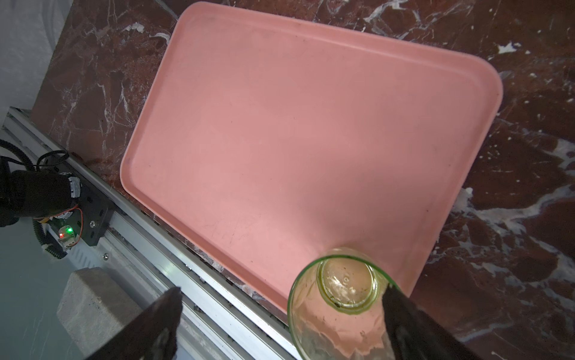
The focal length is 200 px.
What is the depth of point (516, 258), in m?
0.162
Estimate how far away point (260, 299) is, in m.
0.226
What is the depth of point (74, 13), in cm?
40.8
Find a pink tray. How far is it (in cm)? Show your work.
Location: (308, 136)
Edge pixels: (150, 91), (448, 211)
Size in the image = √((448 - 150)² + (211 - 91)²) = 321 px
Physical size ≈ 38.3 cm
Distance from the camera = focal length × physical size / size in the image = 200 × 38.3 / 321 = 23.9 cm
